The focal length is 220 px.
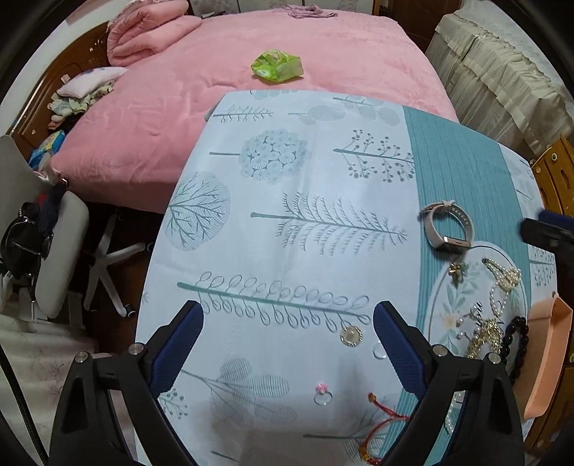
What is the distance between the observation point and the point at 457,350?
16.0 cm

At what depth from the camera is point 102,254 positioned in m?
0.845

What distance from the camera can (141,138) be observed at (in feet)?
1.608

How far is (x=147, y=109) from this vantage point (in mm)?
537

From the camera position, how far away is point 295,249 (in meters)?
0.210

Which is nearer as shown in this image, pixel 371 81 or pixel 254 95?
pixel 254 95

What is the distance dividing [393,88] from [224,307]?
0.681 metres

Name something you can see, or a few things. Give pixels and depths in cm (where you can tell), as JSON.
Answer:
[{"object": "pink bed", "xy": [287, 46]}, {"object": "green packet", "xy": [276, 66], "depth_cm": 45.0}, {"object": "peach tray", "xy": [548, 358]}, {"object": "black bead bracelet", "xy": [517, 340]}, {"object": "red cord bracelet", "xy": [380, 430]}, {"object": "watch", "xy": [445, 229], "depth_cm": 20.4}]

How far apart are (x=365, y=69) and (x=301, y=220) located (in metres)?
0.648

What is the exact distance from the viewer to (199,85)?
539 mm

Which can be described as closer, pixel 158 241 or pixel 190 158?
pixel 158 241

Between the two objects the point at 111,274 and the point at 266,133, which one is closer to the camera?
the point at 266,133

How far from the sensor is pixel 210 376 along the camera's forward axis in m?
0.176

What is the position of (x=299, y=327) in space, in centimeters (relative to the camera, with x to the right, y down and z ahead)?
(1.2, 7.5, 18.7)

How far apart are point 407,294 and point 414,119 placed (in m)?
0.264

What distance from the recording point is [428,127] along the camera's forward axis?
254 millimetres

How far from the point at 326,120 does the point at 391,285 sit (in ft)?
0.737

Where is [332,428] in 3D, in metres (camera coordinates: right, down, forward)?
(0.044, 0.174, 0.150)
